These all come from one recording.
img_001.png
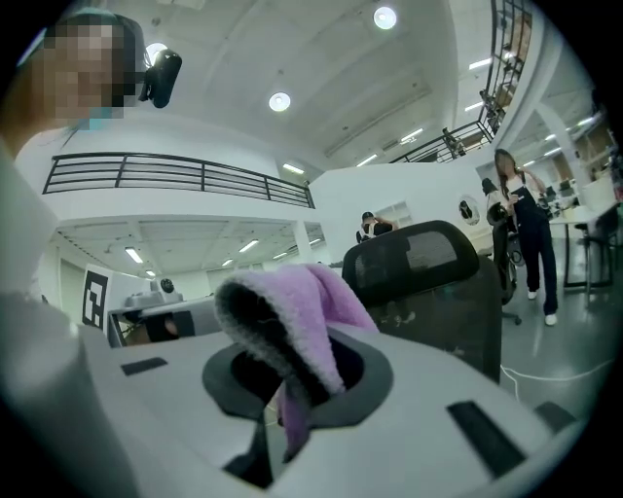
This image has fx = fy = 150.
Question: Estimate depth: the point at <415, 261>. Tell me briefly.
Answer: Depth: 0.9ft.

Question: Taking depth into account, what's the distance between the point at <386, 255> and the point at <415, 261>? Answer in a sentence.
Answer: My estimate is 0.2ft.

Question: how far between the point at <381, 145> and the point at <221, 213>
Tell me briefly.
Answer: Looks like 24.2ft.

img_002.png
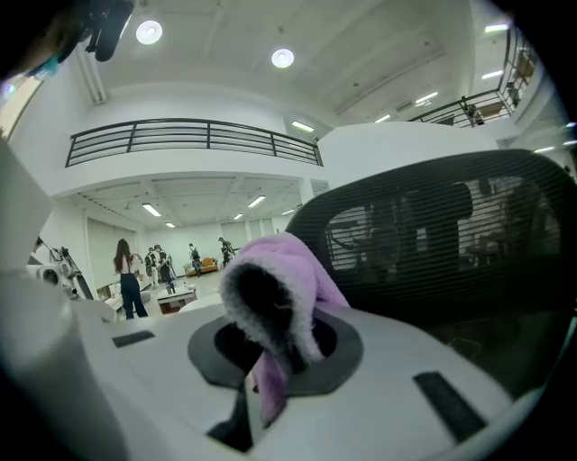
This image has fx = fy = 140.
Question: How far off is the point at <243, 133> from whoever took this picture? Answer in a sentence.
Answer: Its depth is about 8.2ft.

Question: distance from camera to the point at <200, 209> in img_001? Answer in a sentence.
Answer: The camera is 6.4ft from the point at <200, 209> in img_001.

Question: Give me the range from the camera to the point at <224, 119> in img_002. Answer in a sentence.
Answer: Its depth is about 7.7ft.

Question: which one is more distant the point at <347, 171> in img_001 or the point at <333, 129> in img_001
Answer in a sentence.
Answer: The point at <333, 129> in img_001 is farther.

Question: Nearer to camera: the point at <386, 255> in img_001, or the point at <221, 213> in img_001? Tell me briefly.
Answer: The point at <386, 255> in img_001, it seems.

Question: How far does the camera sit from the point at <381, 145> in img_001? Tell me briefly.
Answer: Roughly 18.4ft from the viewpoint.

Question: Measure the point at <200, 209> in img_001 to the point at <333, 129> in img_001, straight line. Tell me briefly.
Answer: roughly 18.4ft

